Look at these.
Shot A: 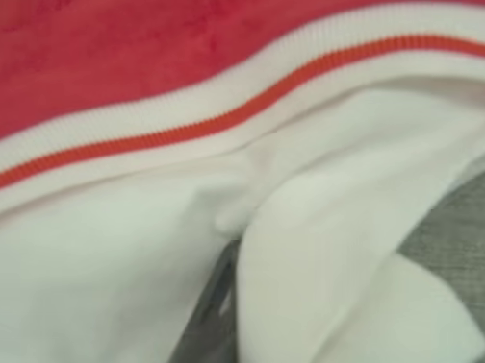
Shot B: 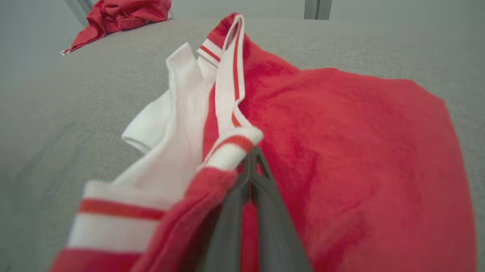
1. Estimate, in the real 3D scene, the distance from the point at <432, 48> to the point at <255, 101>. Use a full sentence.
The vector from the point at <432, 48> to the point at <255, 101> has a length of 24.0 cm.
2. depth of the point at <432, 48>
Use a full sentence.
Seen from the camera, the point at <432, 48> lies at a depth of 21.2 cm.
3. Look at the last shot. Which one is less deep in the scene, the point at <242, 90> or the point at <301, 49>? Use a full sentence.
Comparing how far the point at <242, 90> and the point at <301, 49> are from the camera, the nearer is the point at <242, 90>.
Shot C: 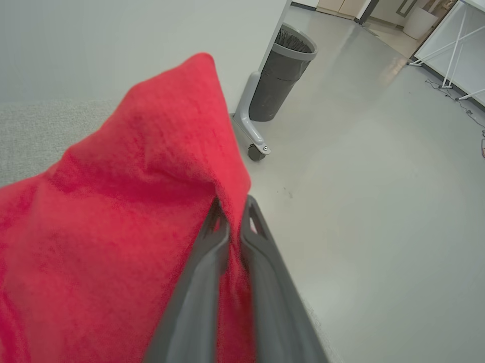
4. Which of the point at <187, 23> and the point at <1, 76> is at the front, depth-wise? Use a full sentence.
Of the point at <1, 76> and the point at <187, 23>, the one nearer the lens is the point at <1, 76>.
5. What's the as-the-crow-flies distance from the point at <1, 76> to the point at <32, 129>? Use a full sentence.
As the crow flies, the point at <1, 76> to the point at <32, 129> is 32.5 cm.
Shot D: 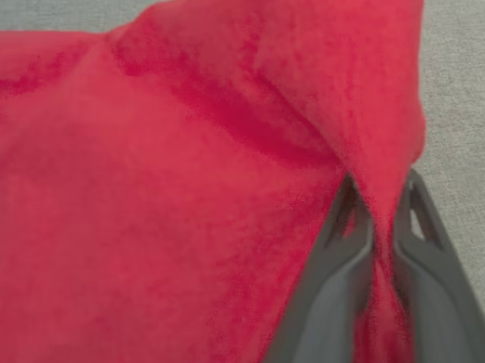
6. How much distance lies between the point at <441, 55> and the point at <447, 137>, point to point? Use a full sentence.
The real-world distance between the point at <441, 55> and the point at <447, 137> is approximately 5.5 cm.
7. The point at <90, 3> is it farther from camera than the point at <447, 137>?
Yes.
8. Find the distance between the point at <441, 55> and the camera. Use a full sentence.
The estimated depth of the point at <441, 55> from the camera is 22.7 cm.
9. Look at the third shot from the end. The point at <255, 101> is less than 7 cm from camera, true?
No.
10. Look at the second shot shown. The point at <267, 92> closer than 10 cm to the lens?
No.
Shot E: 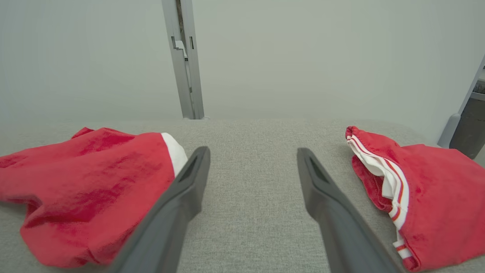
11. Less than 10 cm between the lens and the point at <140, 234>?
Yes.
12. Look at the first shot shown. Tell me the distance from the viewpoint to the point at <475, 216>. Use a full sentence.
Seen from the camera, the point at <475, 216> lies at a depth of 9.7 cm.
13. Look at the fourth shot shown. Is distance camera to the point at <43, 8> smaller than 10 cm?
No.
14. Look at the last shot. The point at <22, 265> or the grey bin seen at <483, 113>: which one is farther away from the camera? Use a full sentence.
Comparing the point at <22, 265> with the grey bin seen at <483, 113>, the object at greater depth is the grey bin seen at <483, 113>.
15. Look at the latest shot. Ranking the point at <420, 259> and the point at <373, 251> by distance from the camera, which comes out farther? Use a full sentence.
Between the point at <420, 259> and the point at <373, 251>, the object deeper in the scene is the point at <420, 259>.
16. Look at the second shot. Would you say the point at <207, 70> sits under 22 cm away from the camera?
Yes.
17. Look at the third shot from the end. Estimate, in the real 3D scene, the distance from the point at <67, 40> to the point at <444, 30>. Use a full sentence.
The real-world distance between the point at <67, 40> and the point at <444, 30> is approximately 324.5 cm.
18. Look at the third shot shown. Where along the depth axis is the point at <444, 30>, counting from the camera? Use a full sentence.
By my estimate, the point at <444, 30> is 241.8 cm from the camera.
